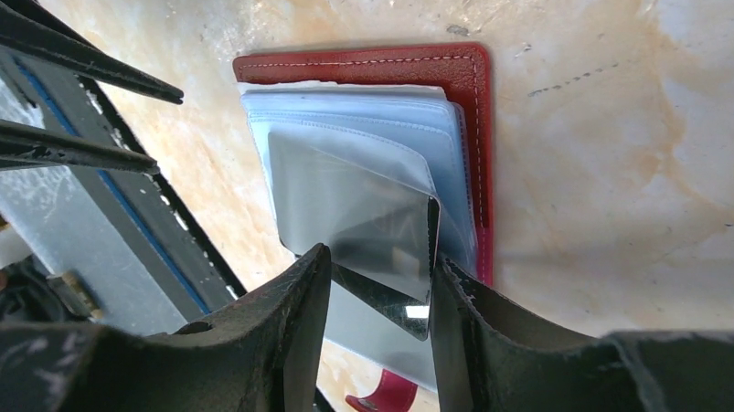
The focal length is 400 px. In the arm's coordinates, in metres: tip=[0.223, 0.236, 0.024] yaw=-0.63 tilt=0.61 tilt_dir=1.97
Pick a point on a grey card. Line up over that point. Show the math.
Grey card: at (356, 211)
Going straight down, the gripper lands at: (377, 249)
Offset right in the image ≈ -0.007 m
Offset up in the image ≈ 0.017 m
Image right, in the arm's axes = (cos(yaw), sin(yaw)) = (cos(-0.63), sin(-0.63)) = (0.808, -0.589)
Image up, in the arm's axes = (-sin(yaw), cos(yaw)) = (0.589, 0.808)
Move = offset right × image right + offset up × image up = -0.007 × (0.808, -0.589) + 0.017 × (0.589, 0.808) = (0.004, 0.018) m
New position = tip + move = (0.223, 0.236) + (0.004, 0.018) = (0.227, 0.254) m
Length of the move = √(0.004² + 0.018²) = 0.018 m
Already lined up (within 0.02 m)? 0.018 < 0.02, so yes
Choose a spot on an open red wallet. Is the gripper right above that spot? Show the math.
Open red wallet: at (475, 110)
Going straight down, the gripper lands at: (377, 249)
Offset right in the image ≈ 0.028 m
Offset up in the image ≈ 0.057 m
Image right, in the arm's axes = (cos(yaw), sin(yaw)) = (cos(-0.63), sin(-0.63)) = (0.808, -0.589)
Image up, in the arm's axes = (-sin(yaw), cos(yaw)) = (0.589, 0.808)
Move = offset right × image right + offset up × image up = 0.028 × (0.808, -0.589) + 0.057 × (0.589, 0.808) = (0.056, 0.030) m
New position = tip + move = (0.223, 0.236) + (0.056, 0.030) = (0.279, 0.266) m
Length of the move = √(0.056² + 0.030²) = 0.064 m
Lined up (within 0.02 m)? 0.064 ≥ 0.02, so no
